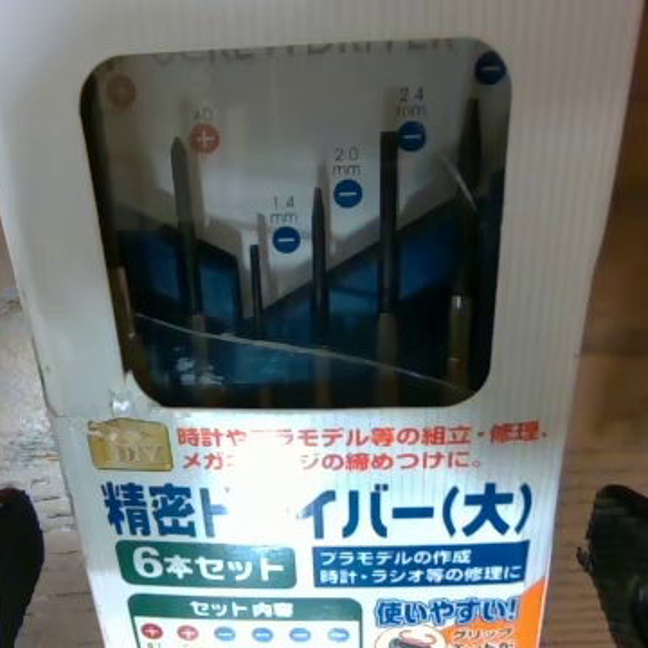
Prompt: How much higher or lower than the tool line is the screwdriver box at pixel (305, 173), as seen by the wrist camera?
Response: Up by 55 millimetres

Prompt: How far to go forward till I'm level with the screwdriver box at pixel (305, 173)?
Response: 14 millimetres

